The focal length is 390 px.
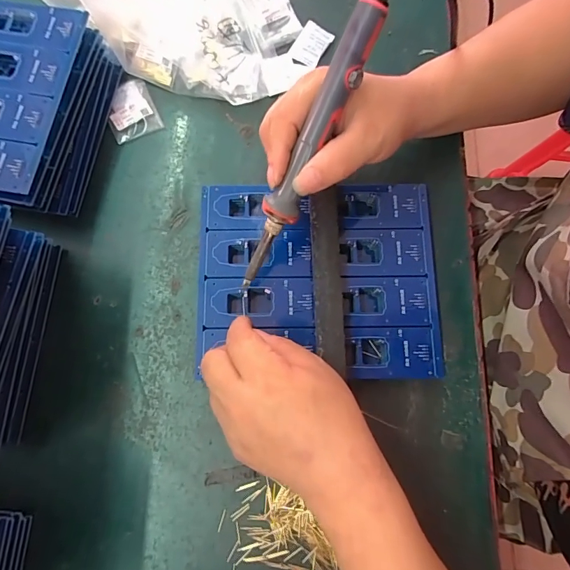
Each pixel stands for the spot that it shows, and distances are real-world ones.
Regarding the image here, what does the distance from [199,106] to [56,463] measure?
1.089ft

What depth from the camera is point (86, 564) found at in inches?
11.65

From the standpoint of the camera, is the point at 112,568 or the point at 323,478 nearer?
the point at 323,478

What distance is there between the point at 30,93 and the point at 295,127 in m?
0.218

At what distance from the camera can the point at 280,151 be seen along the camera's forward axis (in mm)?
259

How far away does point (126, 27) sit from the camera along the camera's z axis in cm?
37.0

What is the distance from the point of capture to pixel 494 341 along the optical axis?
0.367 metres

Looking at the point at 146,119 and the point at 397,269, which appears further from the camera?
the point at 146,119

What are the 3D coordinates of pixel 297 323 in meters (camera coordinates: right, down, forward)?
(0.010, 0.031, 0.317)

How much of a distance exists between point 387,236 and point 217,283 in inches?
5.78

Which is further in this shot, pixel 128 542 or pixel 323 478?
pixel 128 542

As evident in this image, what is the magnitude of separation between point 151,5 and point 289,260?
0.910 feet

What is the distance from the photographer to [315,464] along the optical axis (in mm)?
233

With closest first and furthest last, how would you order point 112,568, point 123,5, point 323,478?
point 323,478 → point 112,568 → point 123,5

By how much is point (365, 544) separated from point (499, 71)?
0.338 m

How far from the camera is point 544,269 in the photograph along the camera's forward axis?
25.9cm

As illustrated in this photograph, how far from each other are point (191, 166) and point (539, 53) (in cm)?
29.6

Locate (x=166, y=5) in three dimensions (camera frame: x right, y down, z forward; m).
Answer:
(-0.113, -0.267, 0.378)

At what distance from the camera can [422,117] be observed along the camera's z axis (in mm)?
284

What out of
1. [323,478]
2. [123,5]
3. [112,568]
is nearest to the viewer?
[323,478]

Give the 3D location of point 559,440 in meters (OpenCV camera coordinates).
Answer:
(0.182, 0.103, 0.262)

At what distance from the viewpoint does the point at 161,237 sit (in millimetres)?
350

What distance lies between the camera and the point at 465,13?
61.9 centimetres
